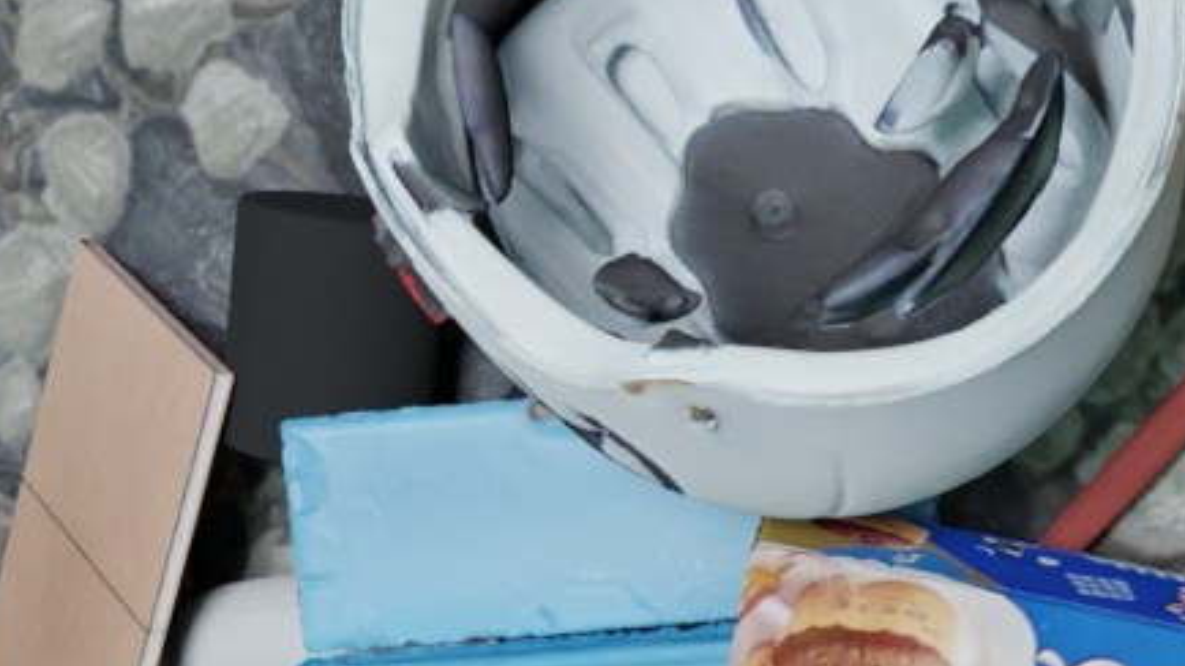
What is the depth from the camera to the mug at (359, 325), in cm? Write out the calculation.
Opposite edges: (273, 189), (273, 462)
Actual size across the line of sight ≈ 9.8 cm
Size in pixels = 462 − 189 = 273 px
Focal length ≈ 2510 px
Depth = focal length × actual size ÷ size in pixels = 2510 × 9.8 ÷ 273 = 90.1 cm
